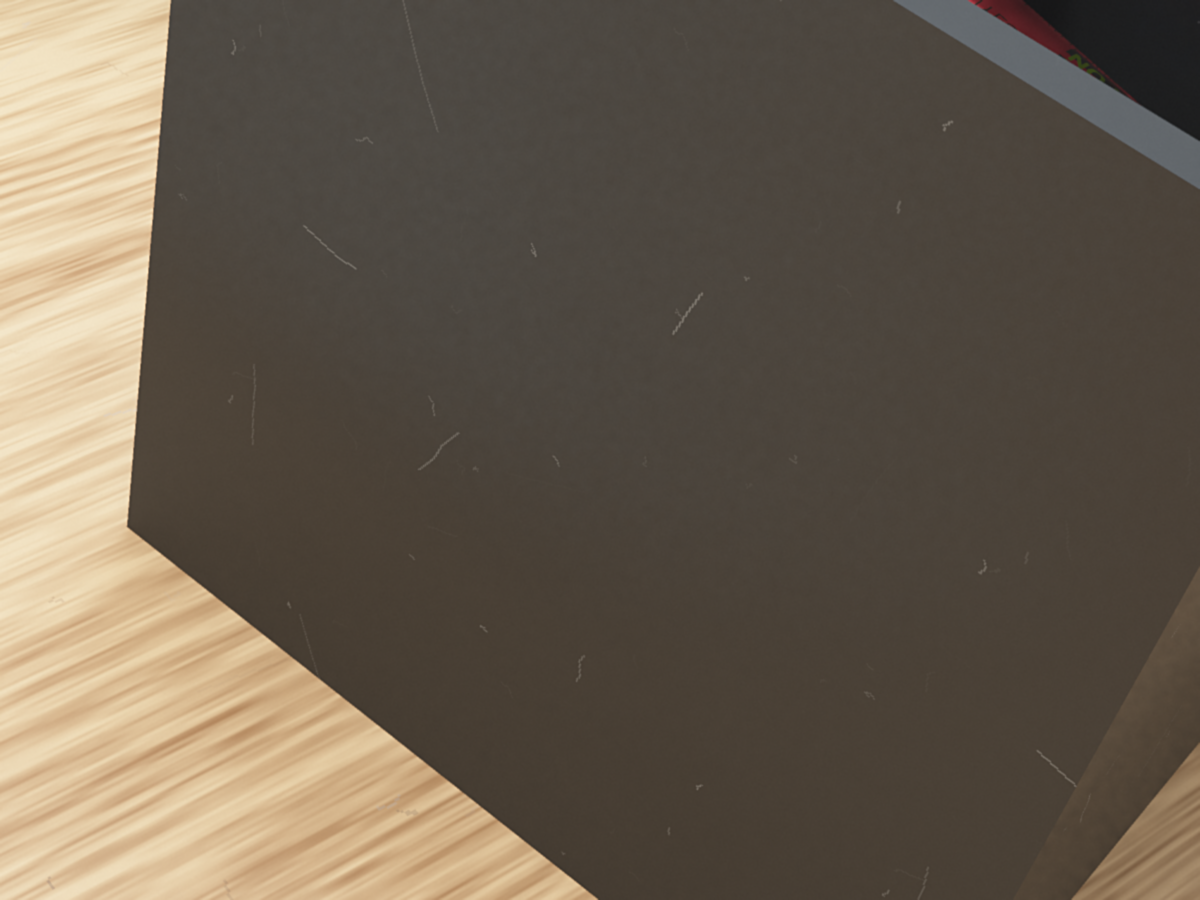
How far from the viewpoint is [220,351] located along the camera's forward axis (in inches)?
19.04

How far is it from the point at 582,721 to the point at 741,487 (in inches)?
3.14

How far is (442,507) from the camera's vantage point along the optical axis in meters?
0.464

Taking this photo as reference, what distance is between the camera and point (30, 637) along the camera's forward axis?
515 mm

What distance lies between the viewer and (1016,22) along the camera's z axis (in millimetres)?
550

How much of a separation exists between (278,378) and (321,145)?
0.194 ft

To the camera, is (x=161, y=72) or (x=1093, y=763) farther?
(x=161, y=72)

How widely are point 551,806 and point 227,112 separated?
0.148m

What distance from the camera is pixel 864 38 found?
347 millimetres

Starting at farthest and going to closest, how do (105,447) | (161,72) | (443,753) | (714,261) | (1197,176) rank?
(161,72), (105,447), (443,753), (714,261), (1197,176)

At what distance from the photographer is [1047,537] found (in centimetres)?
37.3

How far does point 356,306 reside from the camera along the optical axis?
450mm

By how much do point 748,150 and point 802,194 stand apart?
1.0cm

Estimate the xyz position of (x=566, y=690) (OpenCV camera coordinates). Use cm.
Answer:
(-0.6, 4.4, 46.9)

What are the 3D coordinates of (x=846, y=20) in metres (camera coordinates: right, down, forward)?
(0.034, -0.059, 0.348)

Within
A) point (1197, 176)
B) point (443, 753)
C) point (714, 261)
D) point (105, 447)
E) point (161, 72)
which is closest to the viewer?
point (1197, 176)

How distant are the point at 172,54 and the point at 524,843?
170 millimetres

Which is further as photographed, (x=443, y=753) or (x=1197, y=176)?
(x=443, y=753)

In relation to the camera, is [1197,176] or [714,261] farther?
[714,261]

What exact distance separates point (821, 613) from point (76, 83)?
0.299 meters

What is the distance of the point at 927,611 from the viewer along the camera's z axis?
0.397m

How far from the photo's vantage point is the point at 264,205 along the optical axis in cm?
45.1

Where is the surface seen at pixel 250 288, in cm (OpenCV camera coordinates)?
(-6.4, -3.0, 46.7)
